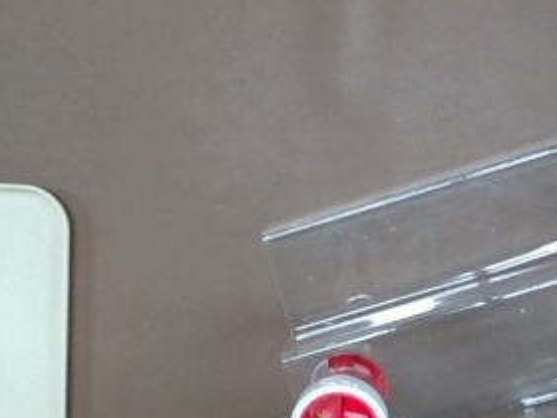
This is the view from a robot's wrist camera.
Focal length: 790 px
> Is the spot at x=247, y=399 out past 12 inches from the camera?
yes
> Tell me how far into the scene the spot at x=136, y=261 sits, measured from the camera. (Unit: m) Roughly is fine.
0.61 metres
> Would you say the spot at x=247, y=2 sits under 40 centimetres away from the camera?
no
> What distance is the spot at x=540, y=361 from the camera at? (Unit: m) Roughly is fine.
0.56 metres
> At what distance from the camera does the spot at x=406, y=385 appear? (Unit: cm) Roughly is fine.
57 centimetres
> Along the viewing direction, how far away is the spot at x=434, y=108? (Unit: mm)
566 millimetres
